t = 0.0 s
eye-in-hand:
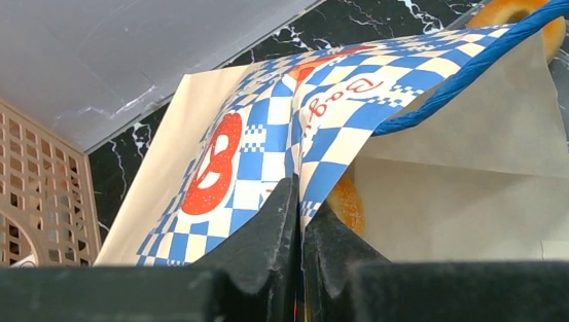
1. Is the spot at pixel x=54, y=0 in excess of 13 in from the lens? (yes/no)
yes
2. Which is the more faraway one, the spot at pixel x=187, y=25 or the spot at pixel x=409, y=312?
the spot at pixel x=187, y=25
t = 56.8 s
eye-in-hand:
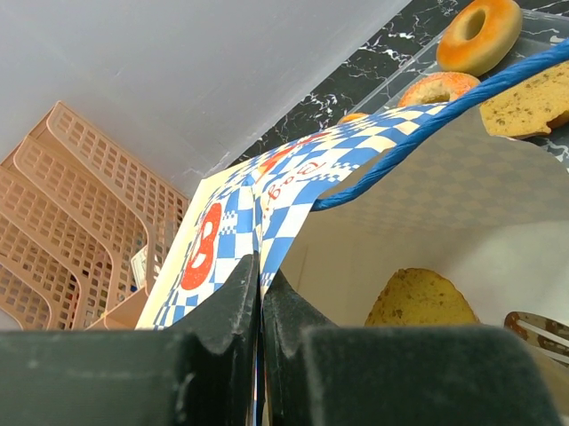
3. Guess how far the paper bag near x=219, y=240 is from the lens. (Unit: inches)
around 6.7 in
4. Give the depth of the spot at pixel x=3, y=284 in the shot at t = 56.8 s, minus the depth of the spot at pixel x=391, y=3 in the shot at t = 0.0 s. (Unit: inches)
5.6 in
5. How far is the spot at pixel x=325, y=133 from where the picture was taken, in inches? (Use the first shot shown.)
around 4.8 in
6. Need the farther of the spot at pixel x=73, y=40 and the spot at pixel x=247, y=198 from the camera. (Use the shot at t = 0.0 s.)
the spot at pixel x=73, y=40
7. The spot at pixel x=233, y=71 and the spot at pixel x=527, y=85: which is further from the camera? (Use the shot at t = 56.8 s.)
the spot at pixel x=233, y=71
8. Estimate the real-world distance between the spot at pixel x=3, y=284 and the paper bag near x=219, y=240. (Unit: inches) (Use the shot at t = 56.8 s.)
around 26.6 in
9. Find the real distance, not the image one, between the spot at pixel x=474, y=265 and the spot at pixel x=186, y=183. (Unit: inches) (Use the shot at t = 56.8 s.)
around 22.6 in
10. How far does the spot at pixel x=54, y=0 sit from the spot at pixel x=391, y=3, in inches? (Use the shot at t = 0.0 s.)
around 14.1 in
